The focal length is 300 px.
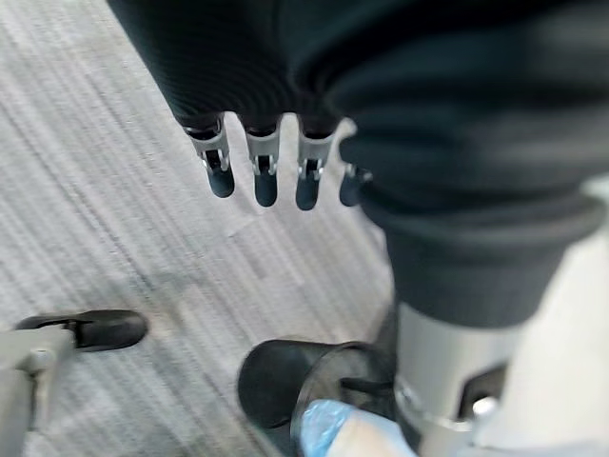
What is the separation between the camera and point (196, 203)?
556 millimetres

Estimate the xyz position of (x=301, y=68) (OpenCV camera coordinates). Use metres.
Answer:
(-0.002, -0.038, 0.063)

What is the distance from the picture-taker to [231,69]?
0.077m

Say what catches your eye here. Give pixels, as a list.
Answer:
- black bin (286,382)

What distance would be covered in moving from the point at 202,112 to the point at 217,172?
2.81 inches

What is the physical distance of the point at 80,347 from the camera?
1.376 ft

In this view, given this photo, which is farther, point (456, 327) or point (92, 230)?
point (92, 230)

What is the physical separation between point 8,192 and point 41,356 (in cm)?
30.1

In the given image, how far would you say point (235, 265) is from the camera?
577 mm

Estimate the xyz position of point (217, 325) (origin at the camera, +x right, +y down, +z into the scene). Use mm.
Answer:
(-172, 146, 547)

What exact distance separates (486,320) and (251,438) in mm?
613

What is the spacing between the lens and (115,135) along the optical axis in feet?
1.673

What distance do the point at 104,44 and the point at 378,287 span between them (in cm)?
73.6

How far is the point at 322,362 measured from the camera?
0.425 meters

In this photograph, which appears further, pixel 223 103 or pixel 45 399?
pixel 45 399

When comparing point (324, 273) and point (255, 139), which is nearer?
point (255, 139)

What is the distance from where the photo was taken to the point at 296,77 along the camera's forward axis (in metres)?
0.067

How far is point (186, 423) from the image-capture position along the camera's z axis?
0.504 m
